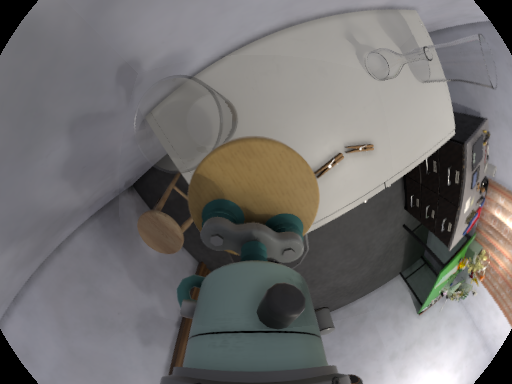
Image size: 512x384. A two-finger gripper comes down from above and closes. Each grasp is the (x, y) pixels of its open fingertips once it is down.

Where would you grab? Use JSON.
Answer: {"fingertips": [[410, 43], [419, 68]]}

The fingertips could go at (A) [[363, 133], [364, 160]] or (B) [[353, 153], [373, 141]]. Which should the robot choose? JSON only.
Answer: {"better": "A", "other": "slips"}

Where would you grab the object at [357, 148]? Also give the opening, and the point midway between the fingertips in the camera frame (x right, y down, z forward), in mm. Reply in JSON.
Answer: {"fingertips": [[359, 139], [359, 156]], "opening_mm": 36, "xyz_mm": [218, -93, 316]}

